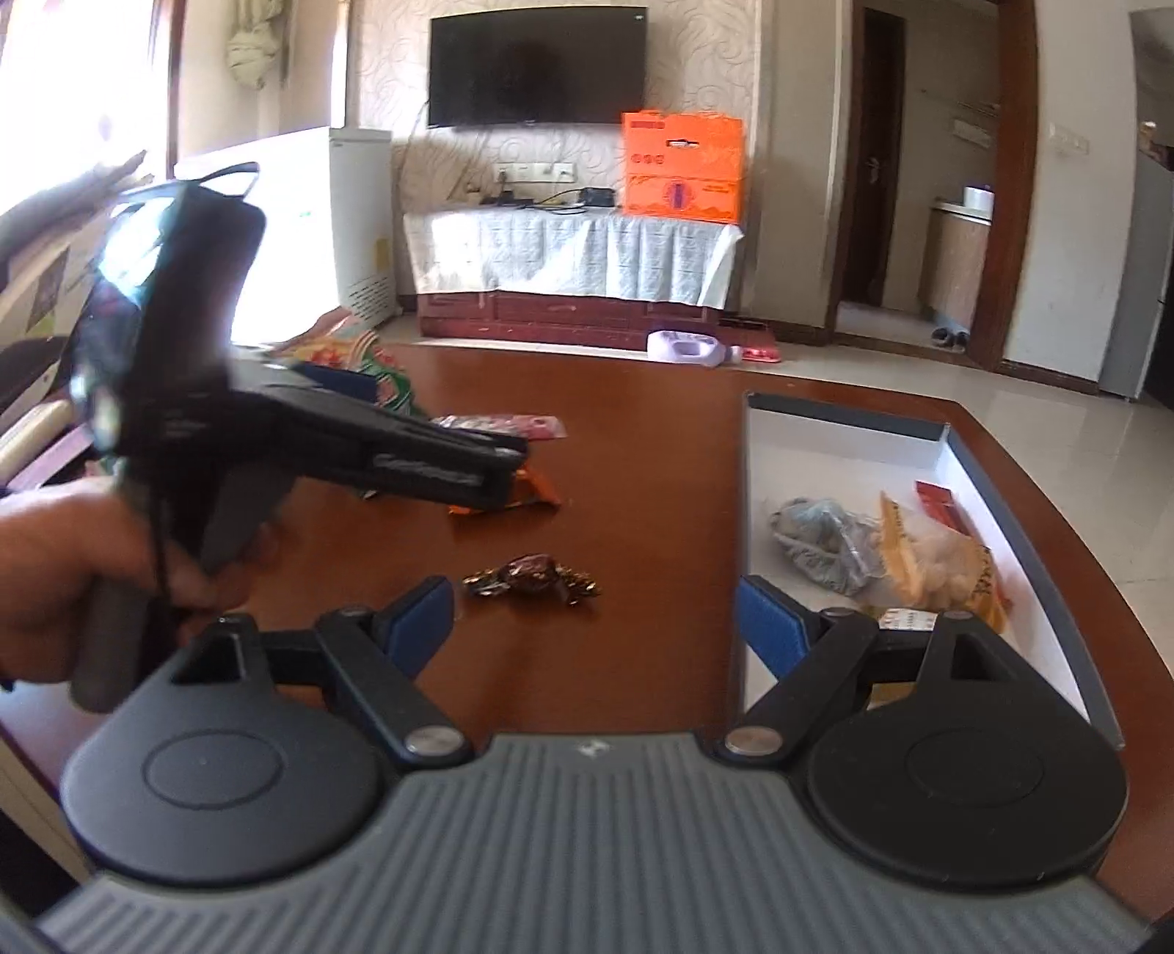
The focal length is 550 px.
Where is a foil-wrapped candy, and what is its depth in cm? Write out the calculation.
Pixel: (532, 574)
Opposite edges: (482, 571), (595, 583)
Size in pixels = √((595 - 482)² + (583 - 571)²) = 114 px
Real size ≈ 5.9 cm
Distance = focal length · real size / size in pixels = 550 · 5.9 / 114 = 28.5 cm
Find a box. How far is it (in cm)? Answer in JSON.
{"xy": [682, 160], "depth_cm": 161.7}
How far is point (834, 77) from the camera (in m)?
1.664
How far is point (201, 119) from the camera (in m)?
1.593
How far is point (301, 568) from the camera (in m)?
0.270
